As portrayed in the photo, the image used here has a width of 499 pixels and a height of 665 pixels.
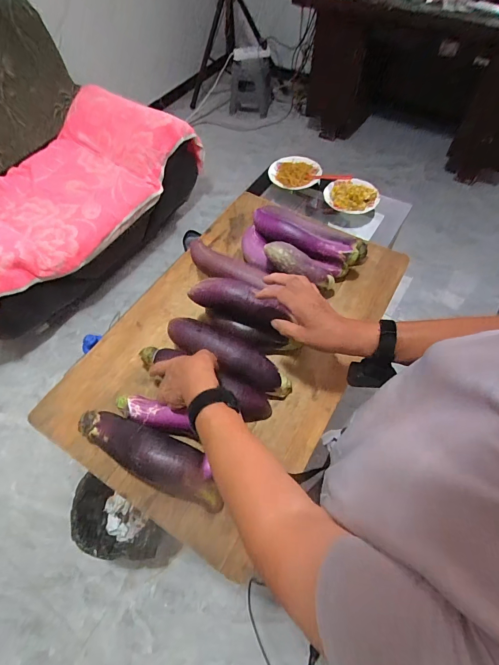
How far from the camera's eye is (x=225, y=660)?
98.4 cm

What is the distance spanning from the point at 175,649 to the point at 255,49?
312.0 centimetres

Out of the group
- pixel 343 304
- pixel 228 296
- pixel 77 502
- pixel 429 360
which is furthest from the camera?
pixel 77 502

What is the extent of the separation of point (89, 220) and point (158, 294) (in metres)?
0.934

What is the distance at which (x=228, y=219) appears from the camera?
0.776m

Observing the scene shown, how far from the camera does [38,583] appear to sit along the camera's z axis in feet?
3.629

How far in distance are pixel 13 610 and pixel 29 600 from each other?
41mm

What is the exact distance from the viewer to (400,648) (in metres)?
0.173

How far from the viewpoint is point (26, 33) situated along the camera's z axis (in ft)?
4.453

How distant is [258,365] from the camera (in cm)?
55.3

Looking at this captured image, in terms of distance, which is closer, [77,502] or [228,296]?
[228,296]

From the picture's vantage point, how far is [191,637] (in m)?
1.022

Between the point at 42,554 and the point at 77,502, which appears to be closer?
the point at 77,502

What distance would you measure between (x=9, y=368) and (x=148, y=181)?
1.023m

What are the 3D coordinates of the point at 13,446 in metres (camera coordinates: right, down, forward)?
(-0.916, 0.442, 1.338)

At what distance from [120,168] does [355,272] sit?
4.017 feet

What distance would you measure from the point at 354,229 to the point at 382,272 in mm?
638

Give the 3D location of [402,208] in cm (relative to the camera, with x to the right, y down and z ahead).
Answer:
(57.3, -46.5, 128.6)

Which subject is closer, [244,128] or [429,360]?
[429,360]

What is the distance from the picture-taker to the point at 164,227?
6.096 ft

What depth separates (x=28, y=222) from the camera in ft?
4.348

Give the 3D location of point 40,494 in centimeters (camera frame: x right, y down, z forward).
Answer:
(-75.4, 58.5, 124.0)

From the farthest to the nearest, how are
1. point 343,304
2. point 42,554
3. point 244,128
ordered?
1. point 244,128
2. point 42,554
3. point 343,304
